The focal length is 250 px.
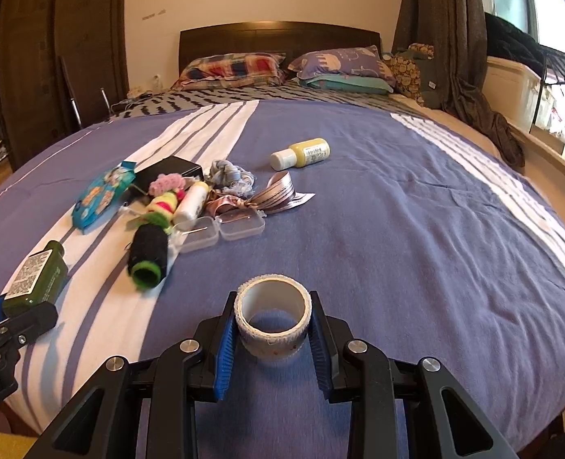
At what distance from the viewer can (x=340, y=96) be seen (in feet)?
3.449

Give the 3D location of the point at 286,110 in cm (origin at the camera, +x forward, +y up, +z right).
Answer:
(61.1, 31.4, 1.4)

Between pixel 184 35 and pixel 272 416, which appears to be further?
pixel 184 35

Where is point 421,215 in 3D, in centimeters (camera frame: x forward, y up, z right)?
(22.5, 1.5, 13.9)

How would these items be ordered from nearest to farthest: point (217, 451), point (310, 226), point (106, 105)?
point (217, 451) → point (310, 226) → point (106, 105)

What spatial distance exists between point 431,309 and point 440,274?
34 mm

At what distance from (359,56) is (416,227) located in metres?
1.522

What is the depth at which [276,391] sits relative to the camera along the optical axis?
0.330 feet

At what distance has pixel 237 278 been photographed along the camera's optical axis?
0.505 ft

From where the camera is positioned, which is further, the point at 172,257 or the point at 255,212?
the point at 255,212

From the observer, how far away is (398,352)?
0.113 metres

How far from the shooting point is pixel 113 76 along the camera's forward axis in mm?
1386

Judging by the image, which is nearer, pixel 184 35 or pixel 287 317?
pixel 287 317

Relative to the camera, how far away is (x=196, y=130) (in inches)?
19.11

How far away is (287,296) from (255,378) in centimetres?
4.4

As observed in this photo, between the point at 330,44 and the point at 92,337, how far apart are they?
6.211ft

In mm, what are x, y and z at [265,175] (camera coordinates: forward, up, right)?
(282, 62, -19)

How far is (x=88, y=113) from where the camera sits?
3.782 feet

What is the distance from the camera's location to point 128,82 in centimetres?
155.2

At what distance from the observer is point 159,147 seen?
1.310 feet

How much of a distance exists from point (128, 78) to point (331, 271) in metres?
2.310

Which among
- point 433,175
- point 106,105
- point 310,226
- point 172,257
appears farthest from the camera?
point 106,105

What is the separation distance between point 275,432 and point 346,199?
0.202 metres
